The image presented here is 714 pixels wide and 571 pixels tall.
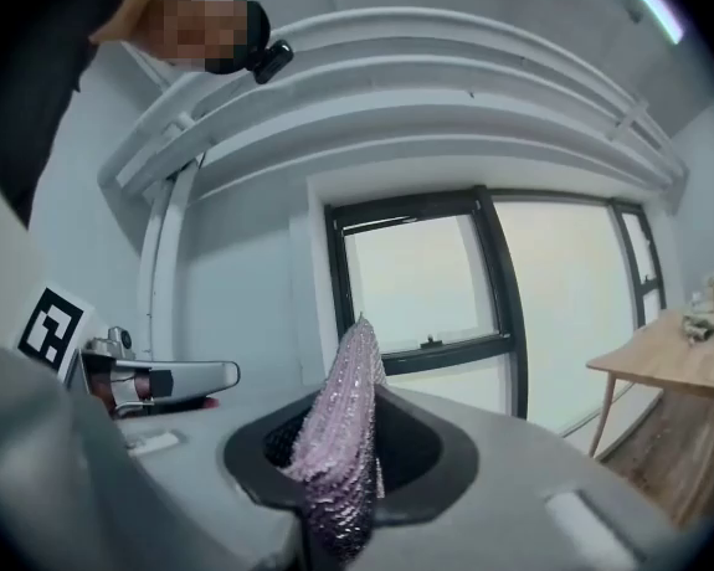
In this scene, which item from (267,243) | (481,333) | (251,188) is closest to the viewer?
(267,243)

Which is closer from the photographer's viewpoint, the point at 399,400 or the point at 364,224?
the point at 399,400

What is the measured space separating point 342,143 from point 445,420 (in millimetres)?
1064

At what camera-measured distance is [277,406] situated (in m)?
0.069

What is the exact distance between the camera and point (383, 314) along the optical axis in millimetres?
995

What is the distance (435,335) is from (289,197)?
98.8 cm

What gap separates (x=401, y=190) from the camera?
970 mm

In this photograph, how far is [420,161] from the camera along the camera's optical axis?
75.3 cm

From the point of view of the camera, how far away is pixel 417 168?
796 mm

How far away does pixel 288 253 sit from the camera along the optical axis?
2.370 feet

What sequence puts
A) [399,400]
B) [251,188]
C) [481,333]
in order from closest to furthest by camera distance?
1. [399,400]
2. [251,188]
3. [481,333]

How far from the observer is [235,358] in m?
0.681

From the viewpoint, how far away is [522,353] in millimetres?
749

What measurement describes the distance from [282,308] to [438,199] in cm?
100.3

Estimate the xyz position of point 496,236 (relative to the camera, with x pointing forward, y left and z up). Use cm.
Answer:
(86.8, -75.6, 27.1)

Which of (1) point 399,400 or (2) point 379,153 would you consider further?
(2) point 379,153

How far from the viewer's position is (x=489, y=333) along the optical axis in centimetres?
89.0

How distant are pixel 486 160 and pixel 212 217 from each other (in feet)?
4.700

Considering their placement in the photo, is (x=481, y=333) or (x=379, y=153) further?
(x=481, y=333)

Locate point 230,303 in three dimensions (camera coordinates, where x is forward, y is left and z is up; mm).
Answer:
(725, 554, -77)

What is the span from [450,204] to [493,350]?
83.0cm

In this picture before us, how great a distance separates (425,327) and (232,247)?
41.03 inches

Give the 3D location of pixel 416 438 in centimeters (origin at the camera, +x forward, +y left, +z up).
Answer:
(5.9, -2.4, -6.0)
